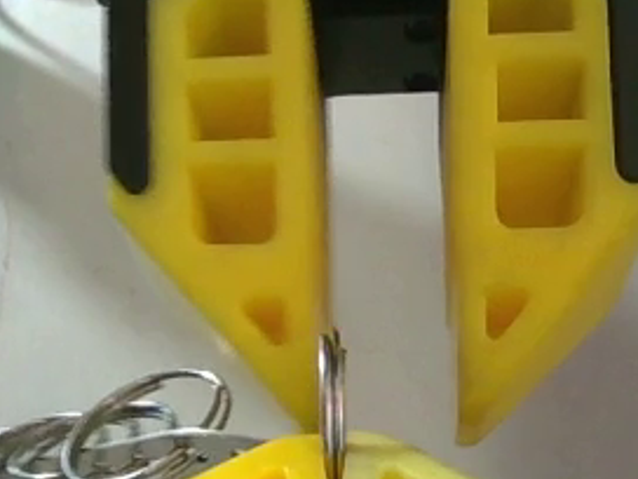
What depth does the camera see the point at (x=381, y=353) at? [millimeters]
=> 375 millimetres
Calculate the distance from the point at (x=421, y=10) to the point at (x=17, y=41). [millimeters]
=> 343 millimetres
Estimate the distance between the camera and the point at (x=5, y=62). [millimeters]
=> 438 millimetres
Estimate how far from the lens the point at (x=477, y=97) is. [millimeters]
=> 112 millimetres
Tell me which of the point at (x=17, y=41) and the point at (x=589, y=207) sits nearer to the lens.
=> the point at (x=589, y=207)
